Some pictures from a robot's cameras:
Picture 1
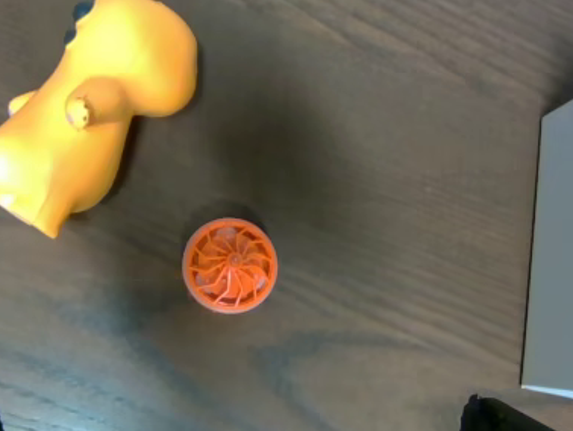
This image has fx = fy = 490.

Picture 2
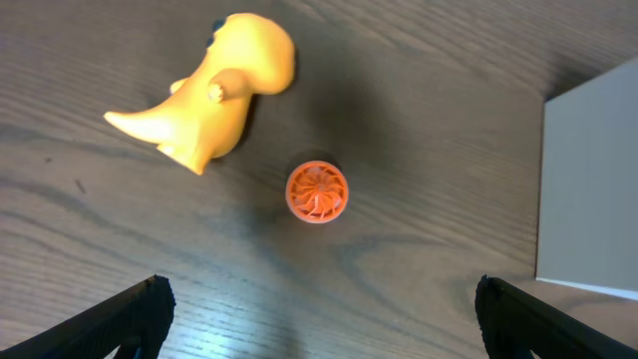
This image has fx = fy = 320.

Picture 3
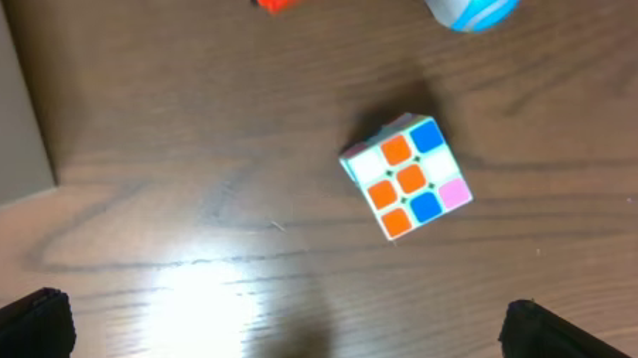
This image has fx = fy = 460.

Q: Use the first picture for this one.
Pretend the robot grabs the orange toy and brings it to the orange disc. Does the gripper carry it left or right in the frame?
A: right
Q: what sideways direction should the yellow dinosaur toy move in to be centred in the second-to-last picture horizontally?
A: right
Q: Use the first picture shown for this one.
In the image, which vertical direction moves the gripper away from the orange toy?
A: down
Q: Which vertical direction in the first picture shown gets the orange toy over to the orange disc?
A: down
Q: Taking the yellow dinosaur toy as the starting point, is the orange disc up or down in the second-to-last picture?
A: down
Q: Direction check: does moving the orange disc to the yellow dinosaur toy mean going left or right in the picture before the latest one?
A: left
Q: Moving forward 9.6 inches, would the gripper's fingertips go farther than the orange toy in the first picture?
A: yep
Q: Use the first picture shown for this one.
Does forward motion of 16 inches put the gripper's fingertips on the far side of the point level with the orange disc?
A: yep
